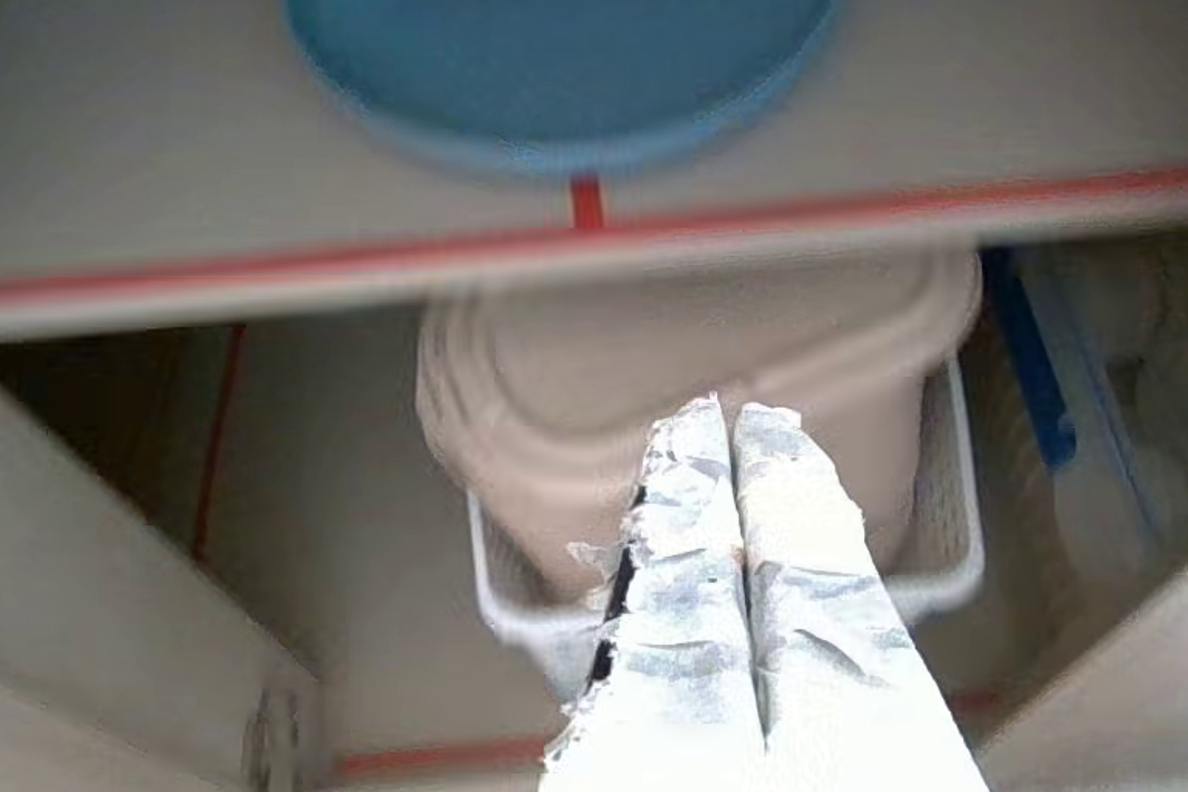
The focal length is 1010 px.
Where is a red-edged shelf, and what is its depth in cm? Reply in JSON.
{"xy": [1046, 117], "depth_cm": 35.2}
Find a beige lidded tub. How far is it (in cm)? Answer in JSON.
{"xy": [581, 397], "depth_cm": 41.8}
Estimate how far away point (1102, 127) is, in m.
0.35
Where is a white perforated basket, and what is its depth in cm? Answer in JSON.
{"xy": [953, 535], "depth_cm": 51.4}
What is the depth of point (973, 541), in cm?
50.0
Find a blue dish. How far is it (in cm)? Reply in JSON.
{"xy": [566, 39], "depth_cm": 36.5}
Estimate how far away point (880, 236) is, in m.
0.34
